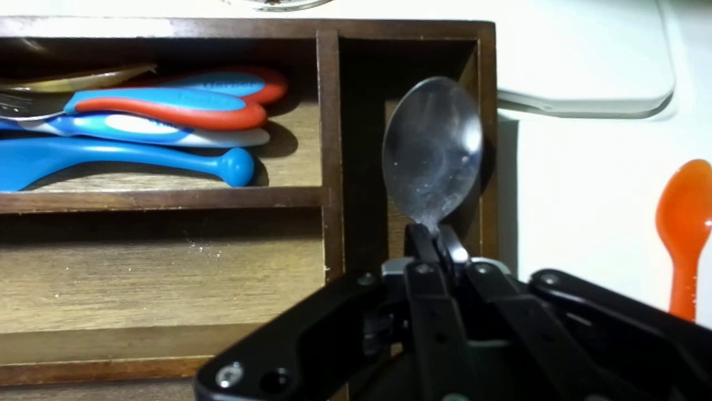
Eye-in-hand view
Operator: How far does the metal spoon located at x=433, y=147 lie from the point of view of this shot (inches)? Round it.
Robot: 7
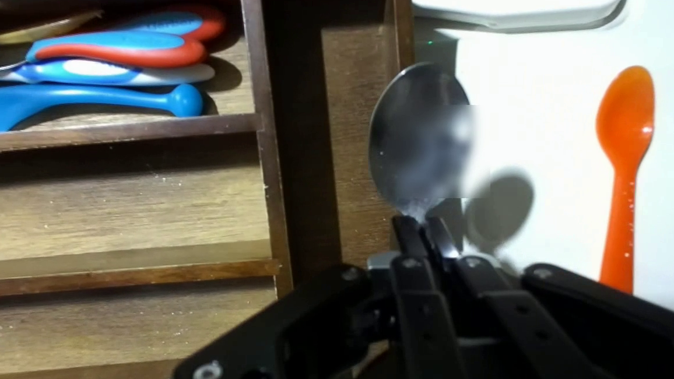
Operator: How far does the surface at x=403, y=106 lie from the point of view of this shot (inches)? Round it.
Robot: 7
